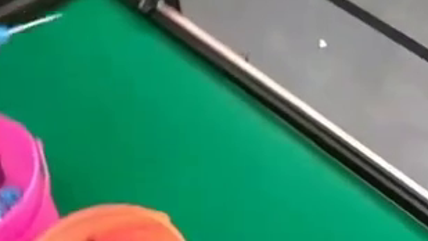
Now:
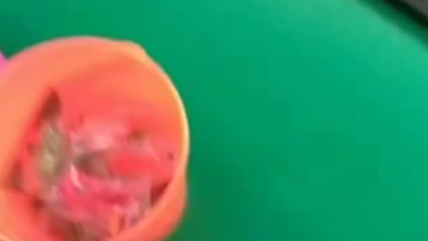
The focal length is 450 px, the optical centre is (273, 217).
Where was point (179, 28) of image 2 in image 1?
[197, 190]
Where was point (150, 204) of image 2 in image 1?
out of view
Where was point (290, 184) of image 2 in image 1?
out of view
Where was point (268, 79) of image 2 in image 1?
[265, 237]
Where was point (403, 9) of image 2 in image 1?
[380, 189]
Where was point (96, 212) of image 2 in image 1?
out of view
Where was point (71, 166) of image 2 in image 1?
out of view
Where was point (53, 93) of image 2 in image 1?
out of view
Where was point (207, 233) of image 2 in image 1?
out of view
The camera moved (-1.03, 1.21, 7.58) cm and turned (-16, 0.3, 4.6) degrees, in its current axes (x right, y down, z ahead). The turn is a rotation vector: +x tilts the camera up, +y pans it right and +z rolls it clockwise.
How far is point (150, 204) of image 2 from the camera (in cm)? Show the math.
In image 1: out of view, so can't triangulate
Depth: about 32.8 cm
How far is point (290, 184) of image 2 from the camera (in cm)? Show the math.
In image 1: out of view, so can't triangulate
Depth: about 41.0 cm
